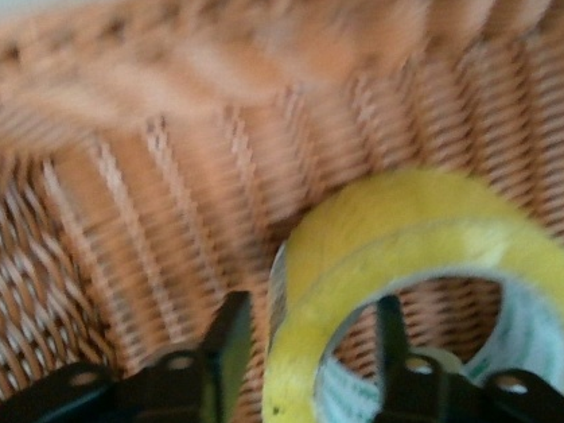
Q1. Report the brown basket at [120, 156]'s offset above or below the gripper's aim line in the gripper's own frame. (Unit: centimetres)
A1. 5.5 up

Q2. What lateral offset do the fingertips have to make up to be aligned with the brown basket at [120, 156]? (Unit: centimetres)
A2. 7.0 left

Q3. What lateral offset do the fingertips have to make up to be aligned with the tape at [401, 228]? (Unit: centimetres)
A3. 2.6 right

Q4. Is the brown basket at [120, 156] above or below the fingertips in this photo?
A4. above

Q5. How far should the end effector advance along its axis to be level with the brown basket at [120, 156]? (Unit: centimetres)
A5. 2.6

